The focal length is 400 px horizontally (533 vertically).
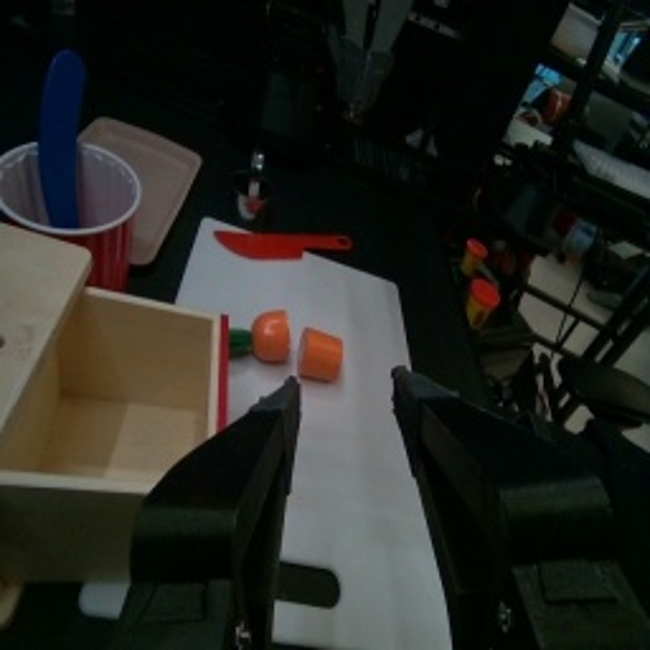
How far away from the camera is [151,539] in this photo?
0.231 ft

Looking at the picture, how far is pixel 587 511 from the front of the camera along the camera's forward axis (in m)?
0.07

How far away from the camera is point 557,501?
2.80 inches

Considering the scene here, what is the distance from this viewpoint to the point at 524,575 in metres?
0.07

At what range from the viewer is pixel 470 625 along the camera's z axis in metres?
0.10

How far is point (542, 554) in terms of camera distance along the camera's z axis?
0.07 m
